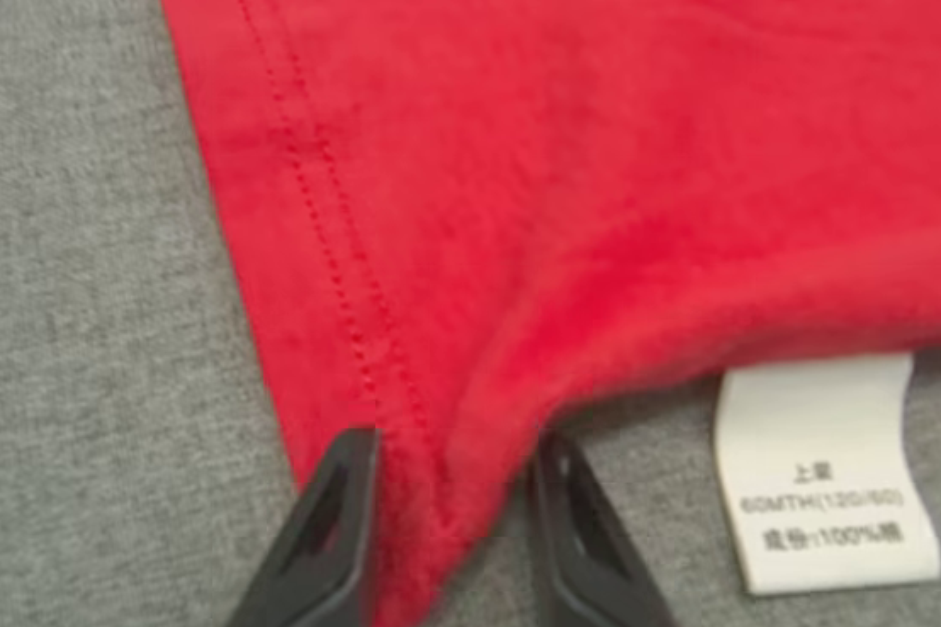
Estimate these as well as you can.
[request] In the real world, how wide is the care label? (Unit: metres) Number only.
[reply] 0.024
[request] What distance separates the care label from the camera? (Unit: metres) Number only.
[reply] 0.100
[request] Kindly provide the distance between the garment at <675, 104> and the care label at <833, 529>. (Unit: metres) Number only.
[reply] 0.067
